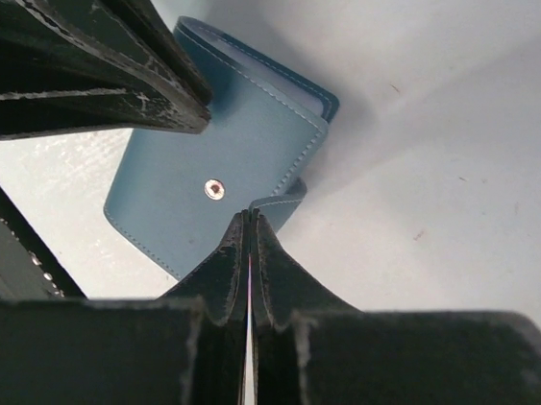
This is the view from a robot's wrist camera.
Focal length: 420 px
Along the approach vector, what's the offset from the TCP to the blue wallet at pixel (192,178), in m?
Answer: Roughly 0.033 m.
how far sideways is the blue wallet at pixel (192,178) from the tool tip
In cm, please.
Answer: Approximately 2.5 cm to the left.
